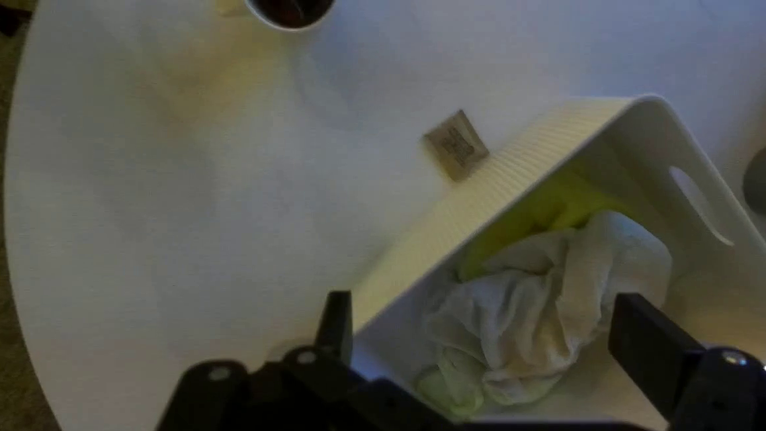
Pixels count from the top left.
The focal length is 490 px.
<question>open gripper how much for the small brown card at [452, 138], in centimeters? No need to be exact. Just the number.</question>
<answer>5</answer>
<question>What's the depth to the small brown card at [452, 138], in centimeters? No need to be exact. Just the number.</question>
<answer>53</answer>
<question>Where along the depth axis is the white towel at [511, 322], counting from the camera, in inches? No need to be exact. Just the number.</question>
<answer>21</answer>
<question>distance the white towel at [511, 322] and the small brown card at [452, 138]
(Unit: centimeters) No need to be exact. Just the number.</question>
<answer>21</answer>
